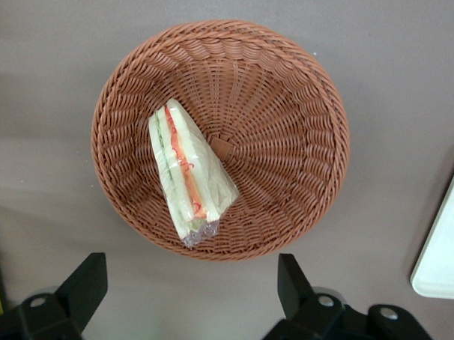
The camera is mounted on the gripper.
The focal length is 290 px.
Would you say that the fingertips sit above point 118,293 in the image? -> yes
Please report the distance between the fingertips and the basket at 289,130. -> 23.7 cm
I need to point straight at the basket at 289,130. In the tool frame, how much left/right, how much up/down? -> 10.3 cm right / 6.0 cm up
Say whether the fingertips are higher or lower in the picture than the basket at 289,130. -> lower
